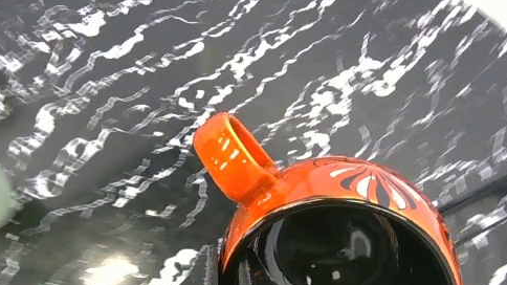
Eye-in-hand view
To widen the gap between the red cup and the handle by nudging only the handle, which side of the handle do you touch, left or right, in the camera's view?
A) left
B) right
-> B
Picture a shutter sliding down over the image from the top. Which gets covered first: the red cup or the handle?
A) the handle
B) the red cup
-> A
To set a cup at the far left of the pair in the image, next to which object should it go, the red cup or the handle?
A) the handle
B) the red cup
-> A
